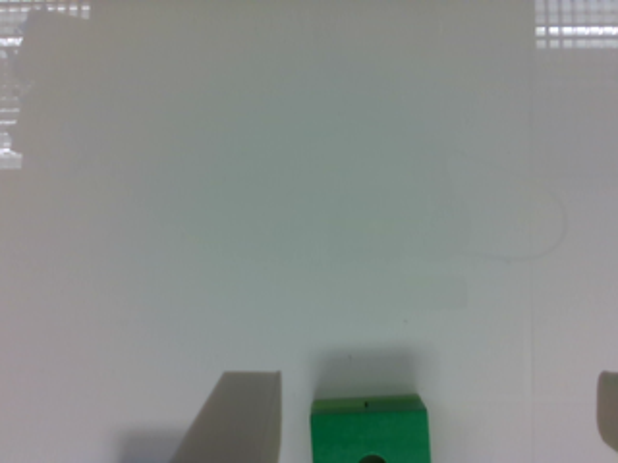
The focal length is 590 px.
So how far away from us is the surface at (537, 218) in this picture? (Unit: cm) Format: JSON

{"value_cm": 32.6}

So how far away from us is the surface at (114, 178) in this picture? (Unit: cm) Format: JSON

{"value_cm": 33.7}

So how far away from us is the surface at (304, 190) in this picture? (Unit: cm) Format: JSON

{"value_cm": 33.2}

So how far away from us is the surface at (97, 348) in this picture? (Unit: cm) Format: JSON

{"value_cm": 33.7}

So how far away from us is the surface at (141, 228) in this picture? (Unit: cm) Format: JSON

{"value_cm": 33.6}

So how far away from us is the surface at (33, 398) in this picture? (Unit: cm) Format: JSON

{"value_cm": 33.8}

